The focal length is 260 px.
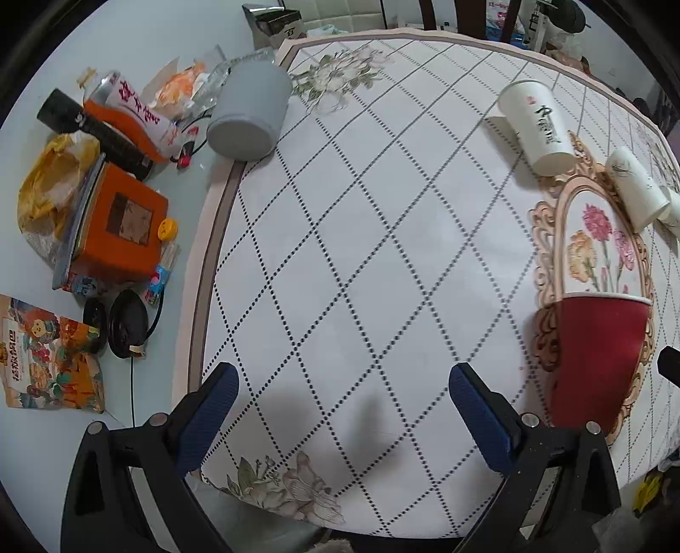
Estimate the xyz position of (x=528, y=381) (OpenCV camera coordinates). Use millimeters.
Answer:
(154, 77, 165)

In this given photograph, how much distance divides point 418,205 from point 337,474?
0.243m

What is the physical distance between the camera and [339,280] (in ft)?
0.702

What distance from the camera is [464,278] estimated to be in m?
0.193

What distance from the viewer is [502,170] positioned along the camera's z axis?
202mm

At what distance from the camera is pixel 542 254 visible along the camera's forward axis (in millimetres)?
181

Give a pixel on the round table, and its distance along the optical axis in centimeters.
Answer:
(340,213), 22.6 centimeters

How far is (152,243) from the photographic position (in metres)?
0.260

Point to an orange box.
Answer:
(119,226)

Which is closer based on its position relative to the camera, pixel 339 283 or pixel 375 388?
pixel 375 388

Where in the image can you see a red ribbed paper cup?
(597,357)

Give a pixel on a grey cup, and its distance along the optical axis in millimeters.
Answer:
(249, 115), 196 millimeters

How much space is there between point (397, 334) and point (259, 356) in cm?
11.9

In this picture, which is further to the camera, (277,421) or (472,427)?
(277,421)

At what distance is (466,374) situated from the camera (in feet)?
0.322

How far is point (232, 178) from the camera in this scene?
0.264 m

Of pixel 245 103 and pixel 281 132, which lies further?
pixel 281 132

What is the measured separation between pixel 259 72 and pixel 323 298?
254 mm

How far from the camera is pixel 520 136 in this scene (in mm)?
179

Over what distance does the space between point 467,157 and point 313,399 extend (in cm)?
26.4

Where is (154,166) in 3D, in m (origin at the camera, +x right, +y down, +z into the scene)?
(-0.319, -0.206, 0.323)
